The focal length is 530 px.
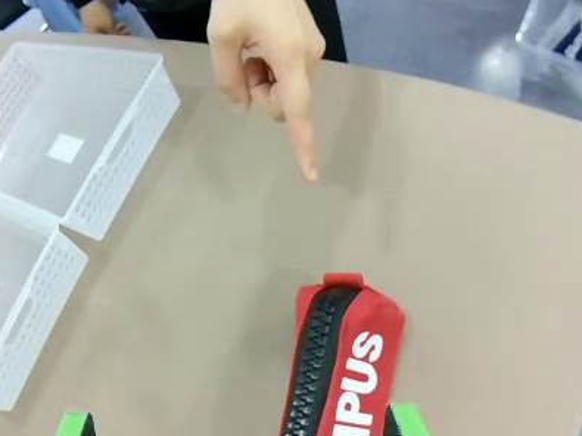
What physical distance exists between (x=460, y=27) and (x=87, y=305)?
1635 millimetres

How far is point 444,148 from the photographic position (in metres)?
0.502

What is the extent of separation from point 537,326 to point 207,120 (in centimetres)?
40.4

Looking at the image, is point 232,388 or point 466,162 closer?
point 232,388

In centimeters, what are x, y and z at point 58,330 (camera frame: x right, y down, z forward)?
(-24.8, 11.8, 52.5)

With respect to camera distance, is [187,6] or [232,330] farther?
[187,6]

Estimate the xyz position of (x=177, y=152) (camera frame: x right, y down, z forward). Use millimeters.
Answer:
(-125, -74, 585)

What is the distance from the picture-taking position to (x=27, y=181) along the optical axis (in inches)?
25.01

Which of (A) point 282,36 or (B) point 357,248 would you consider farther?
(B) point 357,248

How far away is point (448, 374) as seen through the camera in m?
0.410

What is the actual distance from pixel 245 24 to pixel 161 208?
10.44 inches

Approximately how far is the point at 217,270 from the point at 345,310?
0.595 ft

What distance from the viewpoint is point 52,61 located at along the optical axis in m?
0.661

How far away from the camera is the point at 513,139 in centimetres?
48.8

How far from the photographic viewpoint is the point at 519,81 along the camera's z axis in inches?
62.11

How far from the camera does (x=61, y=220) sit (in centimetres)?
49.3

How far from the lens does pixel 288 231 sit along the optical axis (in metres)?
0.505

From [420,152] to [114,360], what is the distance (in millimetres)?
361

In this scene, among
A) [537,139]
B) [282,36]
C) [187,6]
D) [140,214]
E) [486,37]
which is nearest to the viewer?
[282,36]

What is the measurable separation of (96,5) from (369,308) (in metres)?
0.746

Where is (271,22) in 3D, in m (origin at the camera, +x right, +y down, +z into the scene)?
(-0.011, -0.131, 0.343)

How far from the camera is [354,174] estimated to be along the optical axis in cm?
51.4

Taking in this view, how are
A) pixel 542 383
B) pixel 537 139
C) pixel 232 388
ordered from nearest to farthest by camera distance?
pixel 542 383, pixel 232 388, pixel 537 139
